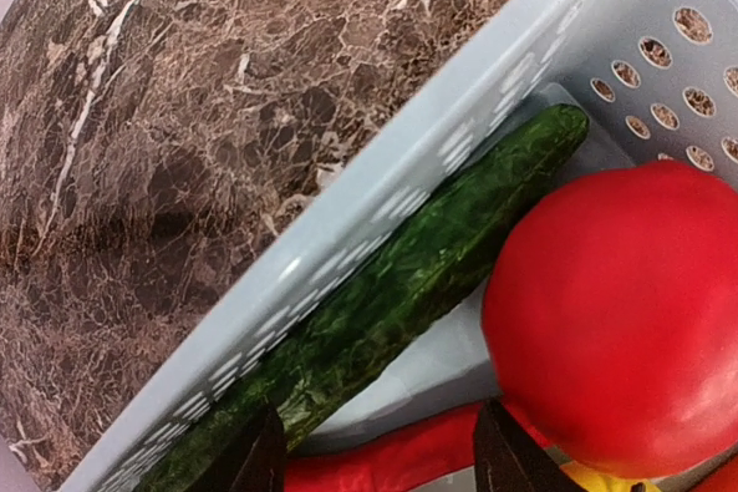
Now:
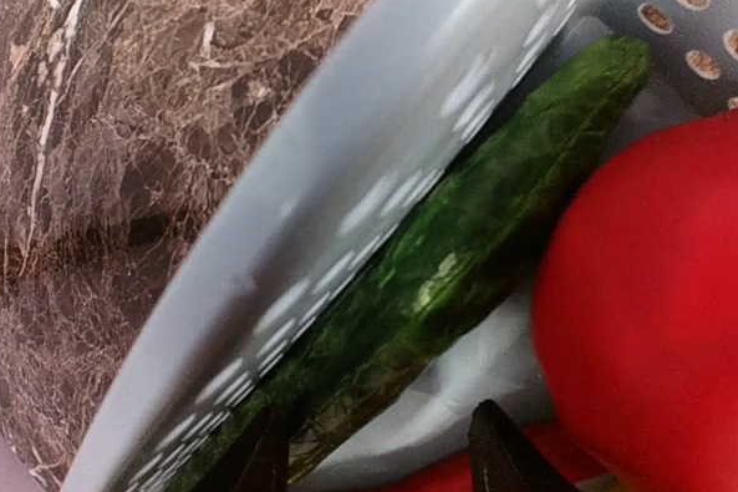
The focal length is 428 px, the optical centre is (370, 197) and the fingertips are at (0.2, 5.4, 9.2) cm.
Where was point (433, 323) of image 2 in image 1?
[420, 305]
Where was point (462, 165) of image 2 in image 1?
[445, 190]
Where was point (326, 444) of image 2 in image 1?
[317, 414]
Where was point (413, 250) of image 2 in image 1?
[407, 249]
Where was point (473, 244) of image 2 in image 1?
[454, 245]
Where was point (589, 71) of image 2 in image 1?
[544, 129]
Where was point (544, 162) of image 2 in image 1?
[507, 190]
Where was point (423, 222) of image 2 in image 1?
[416, 228]
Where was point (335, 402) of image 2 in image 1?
[332, 374]
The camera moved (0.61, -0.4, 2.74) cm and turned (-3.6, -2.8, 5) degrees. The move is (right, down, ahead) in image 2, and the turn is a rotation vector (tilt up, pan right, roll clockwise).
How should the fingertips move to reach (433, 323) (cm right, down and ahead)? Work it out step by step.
Same point in image 1: (420, 305)
Lens distortion: small
Corrected for the turn = (420, 305) rotated by (3.6, 2.8, -5) degrees = (449, 272)
Disparity in y = 272 - 323 = -51 px
Pixels from centre = 272 - 197 = 75 px
Depth = (focal length * move down - pixels from centre * move ahead) / disparity = (428 * (-0.4) - 75 * 2.74) / (-51) = (-171.2 - 205.5) / (-51) = -376.7 / (-51) = 7.4 cm
Right of the camera = (x - centre x) * depth / focal length = (433 - 370) * 7.4 / 428 = 1.1 cm
Down from the camera = (y - centre y) * depth / focal length = (323 - 197) * 7.4 / 428 = 2.2 cm
From the fingertips = (right, down, depth) - fingertips = (1.1, 2.2, 7.4) - (0.2, 5.4, 9.2) = (0.9, -3.2, -1.8) cm
Between the fingers? no
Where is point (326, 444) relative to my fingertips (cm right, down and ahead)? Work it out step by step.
Same point in image 1: (317, 414)
Lens distortion: too large to triangulate
Depth: about 9.4 cm
Right of the camera: about -1.1 cm
Down from the camera: about 6.2 cm
From the fingertips = (right, down, depth) - fingertips = (-1.1, 6.2, 9.4) - (0.2, 5.4, 9.2) = (-1.3, 0.8, 0.2) cm
Between the fingers? yes
